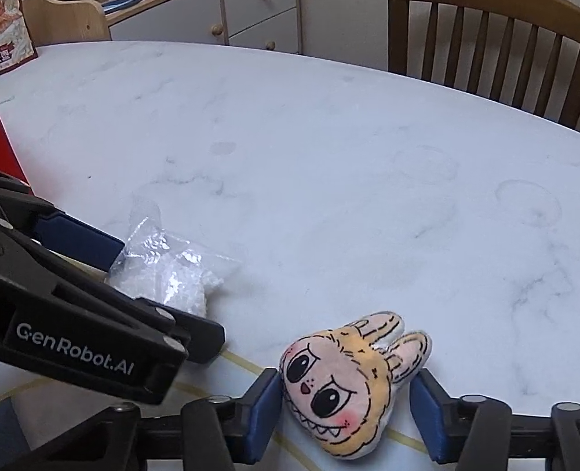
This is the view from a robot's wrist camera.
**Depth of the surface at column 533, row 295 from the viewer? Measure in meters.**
I'd say 0.189 metres.

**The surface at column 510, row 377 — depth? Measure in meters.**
That's 0.160 metres.

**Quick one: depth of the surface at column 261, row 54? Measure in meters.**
0.438 metres, roughly.

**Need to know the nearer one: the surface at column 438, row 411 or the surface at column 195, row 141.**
It looks like the surface at column 438, row 411 is nearer.

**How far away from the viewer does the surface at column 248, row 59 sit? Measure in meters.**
Somewhere near 0.431 metres.

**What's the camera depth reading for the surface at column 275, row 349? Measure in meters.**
It's 0.185 metres away.

